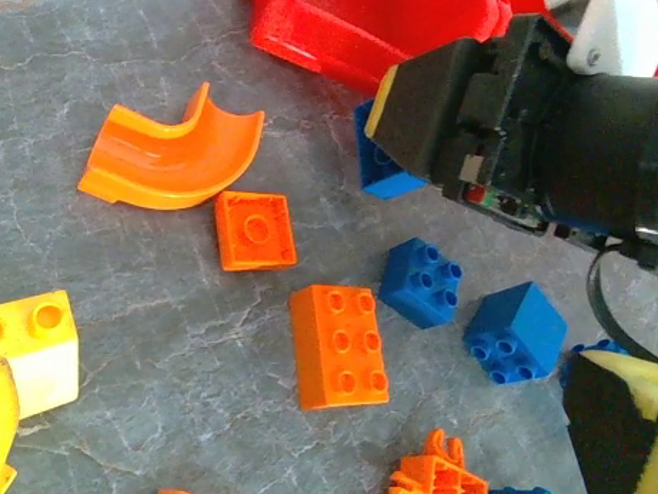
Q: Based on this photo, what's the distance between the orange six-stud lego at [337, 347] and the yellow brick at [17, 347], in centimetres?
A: 11.8
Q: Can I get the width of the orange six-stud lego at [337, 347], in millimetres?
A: 37
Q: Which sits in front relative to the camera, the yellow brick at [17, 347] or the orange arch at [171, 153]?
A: yellow brick
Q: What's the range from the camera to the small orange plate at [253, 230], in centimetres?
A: 24.2
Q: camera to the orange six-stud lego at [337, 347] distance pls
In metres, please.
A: 0.221
